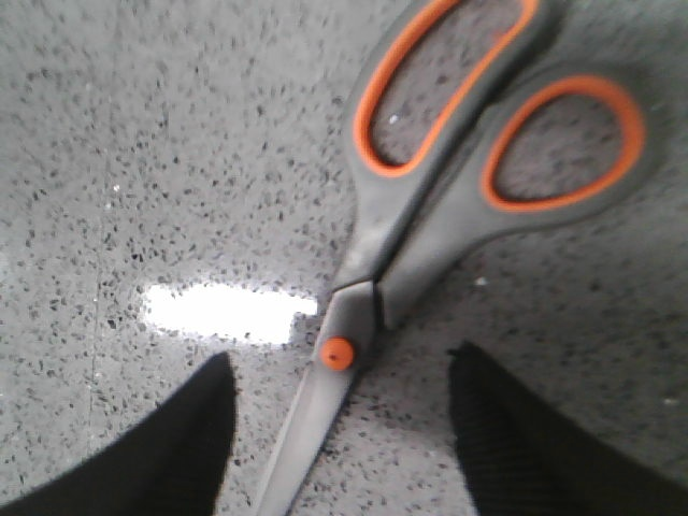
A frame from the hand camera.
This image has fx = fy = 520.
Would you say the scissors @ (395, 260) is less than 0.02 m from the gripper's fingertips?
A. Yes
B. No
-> B
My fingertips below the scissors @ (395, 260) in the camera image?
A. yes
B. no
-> A
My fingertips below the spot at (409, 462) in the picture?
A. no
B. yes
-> A
